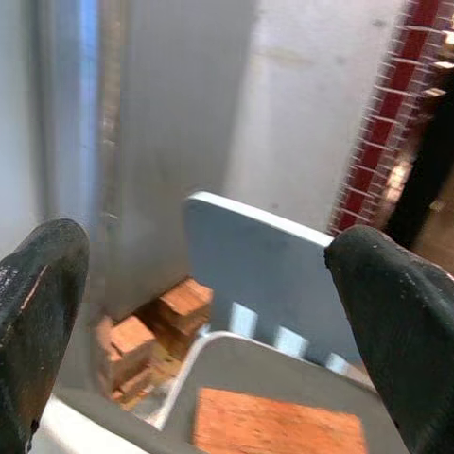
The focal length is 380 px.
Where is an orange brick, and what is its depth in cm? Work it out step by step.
Pixel: (235, 423)
Endpoints: (196, 421), (359, 421)
Size in the image = 359 - 196 = 163 px
True size ~ 20.3 cm
Depth = focal length * true size / size in the image = 380 * 20.3 / 163 = 47.3 cm
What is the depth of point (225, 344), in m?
0.62
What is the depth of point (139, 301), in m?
0.95
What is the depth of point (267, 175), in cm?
97.9
